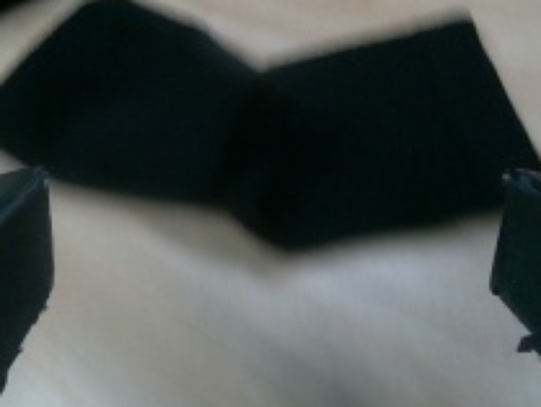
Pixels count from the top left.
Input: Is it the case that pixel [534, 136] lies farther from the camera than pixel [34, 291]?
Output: Yep
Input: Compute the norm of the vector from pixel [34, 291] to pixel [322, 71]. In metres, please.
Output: 0.133
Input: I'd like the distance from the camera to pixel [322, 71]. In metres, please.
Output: 0.192
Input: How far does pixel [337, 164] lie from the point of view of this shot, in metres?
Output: 0.173
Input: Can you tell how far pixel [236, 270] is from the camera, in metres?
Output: 0.163
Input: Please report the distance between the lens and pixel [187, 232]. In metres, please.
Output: 0.171
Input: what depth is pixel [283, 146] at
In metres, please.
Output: 0.174
